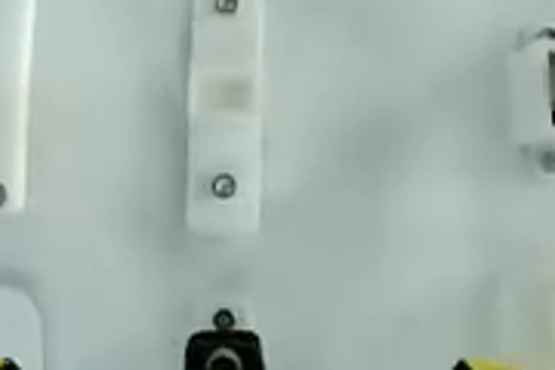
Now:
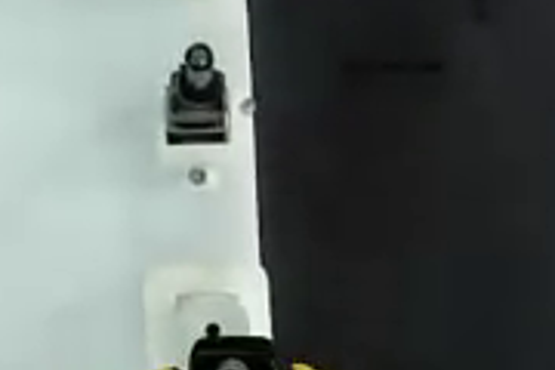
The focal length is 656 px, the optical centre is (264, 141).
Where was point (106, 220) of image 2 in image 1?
[447, 215]
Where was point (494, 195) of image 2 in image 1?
out of view
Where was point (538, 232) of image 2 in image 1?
out of view
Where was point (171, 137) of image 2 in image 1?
out of view
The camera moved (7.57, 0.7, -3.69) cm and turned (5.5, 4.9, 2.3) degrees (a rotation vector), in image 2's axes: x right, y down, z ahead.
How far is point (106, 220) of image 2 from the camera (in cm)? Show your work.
Same point in image 1: (447, 215)
Lens distortion: too large to triangulate
Depth ≈ 18.3 cm
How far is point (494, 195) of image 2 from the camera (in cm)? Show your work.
Same point in image 1: out of view, so can't triangulate
Depth ≈ 20.7 cm
